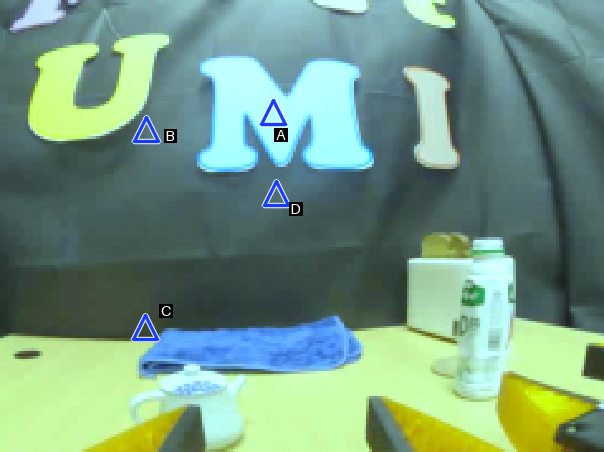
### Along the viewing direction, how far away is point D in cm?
74.2 centimeters

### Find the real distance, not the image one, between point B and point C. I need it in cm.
48.9 centimeters

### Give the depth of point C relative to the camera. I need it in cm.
66.6 centimeters

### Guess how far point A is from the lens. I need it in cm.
76.6 centimeters

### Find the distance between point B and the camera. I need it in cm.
70.4 centimeters

